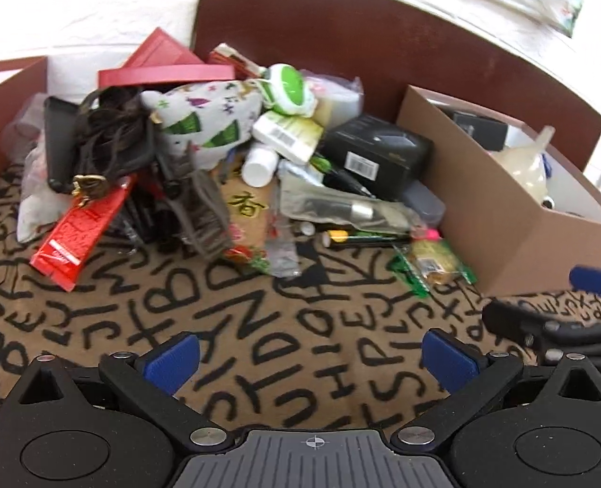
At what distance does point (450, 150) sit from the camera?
1.252 ft

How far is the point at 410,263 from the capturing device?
325 mm

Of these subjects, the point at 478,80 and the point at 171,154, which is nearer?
the point at 171,154

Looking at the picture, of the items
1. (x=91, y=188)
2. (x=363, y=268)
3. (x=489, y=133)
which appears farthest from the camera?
(x=489, y=133)

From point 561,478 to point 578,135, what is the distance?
32.84 inches

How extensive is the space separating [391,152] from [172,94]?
0.229m

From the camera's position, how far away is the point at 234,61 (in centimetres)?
33.0

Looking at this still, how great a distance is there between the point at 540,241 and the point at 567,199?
0.269 metres

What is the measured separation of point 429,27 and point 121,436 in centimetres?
56.0

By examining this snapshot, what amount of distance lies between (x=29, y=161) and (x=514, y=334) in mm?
417

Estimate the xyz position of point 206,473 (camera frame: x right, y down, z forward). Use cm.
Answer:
(-1.6, 3.8, 4.8)

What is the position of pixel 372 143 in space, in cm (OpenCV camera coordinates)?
(7.8, -11.2, 37.4)

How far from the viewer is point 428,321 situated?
0.284 meters

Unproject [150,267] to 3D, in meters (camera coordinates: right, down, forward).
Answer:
(-0.120, 0.018, 0.265)

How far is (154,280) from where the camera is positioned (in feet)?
0.840

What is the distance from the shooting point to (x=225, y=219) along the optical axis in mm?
244

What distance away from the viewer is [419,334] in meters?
0.270

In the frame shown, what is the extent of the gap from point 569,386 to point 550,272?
338 millimetres

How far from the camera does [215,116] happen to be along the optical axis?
293mm

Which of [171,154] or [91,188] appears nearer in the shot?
[91,188]

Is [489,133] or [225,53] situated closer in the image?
[225,53]

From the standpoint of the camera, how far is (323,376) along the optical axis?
22.4 cm

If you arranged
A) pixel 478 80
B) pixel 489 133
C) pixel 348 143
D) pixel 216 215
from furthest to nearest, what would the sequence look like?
pixel 478 80, pixel 489 133, pixel 348 143, pixel 216 215
